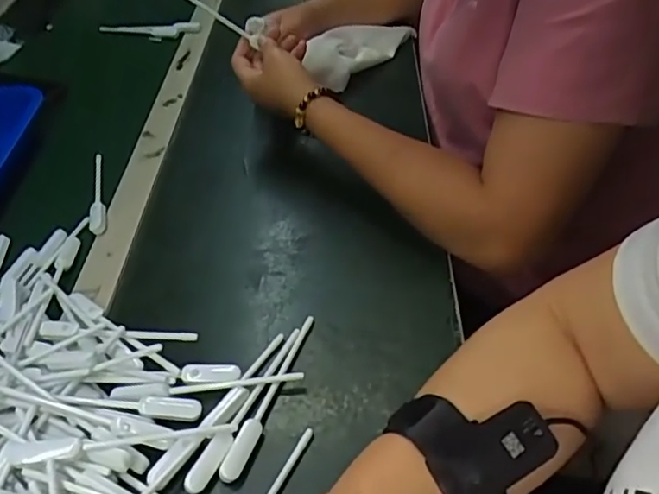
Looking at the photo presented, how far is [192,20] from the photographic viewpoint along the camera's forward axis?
917 mm

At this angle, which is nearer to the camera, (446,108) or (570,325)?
(570,325)

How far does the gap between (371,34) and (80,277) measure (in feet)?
1.606

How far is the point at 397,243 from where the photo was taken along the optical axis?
54.2 centimetres

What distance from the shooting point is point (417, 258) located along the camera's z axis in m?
0.529

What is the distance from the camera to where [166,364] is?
0.447 metres

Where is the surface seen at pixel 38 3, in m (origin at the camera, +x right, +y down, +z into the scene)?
(-0.532, -0.446, 1.069)

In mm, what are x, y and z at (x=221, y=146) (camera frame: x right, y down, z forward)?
(-124, -116, 672)

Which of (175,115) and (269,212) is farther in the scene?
(175,115)

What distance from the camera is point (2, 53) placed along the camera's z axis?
908mm

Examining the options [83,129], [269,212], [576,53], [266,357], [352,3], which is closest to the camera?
[576,53]

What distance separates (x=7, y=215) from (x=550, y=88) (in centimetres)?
53.0

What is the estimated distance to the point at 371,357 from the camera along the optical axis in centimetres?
45.5

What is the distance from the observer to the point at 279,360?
454 mm

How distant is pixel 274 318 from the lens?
49.1 centimetres

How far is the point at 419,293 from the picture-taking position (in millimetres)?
499

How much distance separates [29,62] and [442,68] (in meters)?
0.649

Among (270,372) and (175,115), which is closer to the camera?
(270,372)

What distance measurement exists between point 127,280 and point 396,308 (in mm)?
243

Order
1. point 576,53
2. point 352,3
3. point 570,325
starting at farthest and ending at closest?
point 352,3
point 576,53
point 570,325

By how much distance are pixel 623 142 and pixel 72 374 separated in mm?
462

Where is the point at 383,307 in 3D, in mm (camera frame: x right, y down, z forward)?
(45, 51, 488)

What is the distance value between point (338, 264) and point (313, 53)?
31.9 cm
